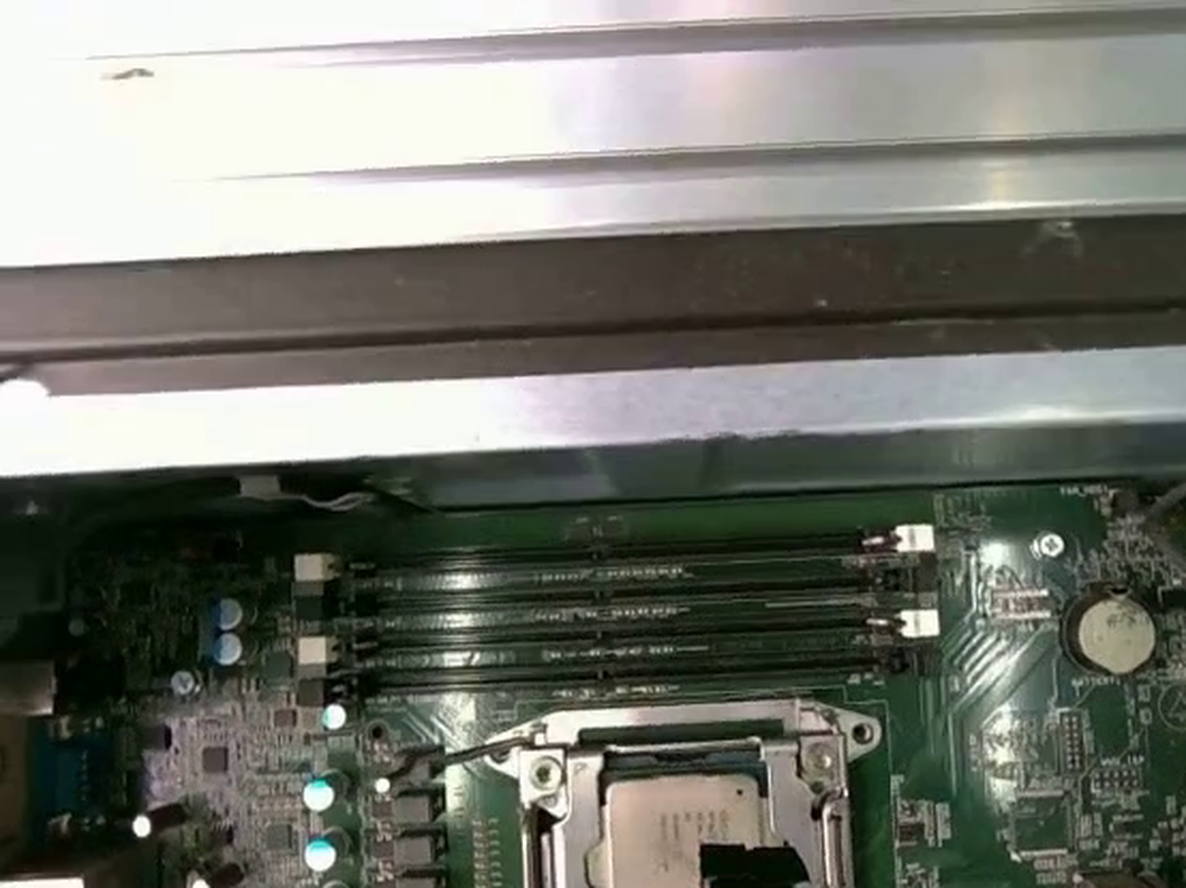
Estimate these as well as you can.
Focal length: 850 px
From where this photo was taken, how far away is the coin battery at <1112, 630>? Answer in centimeters. Roughly is fine.

22 centimeters

What's the depth of the thin metal lever rod at <439, 754> in this frame? Answer in centimeters. Roughly is fine.

22 centimeters

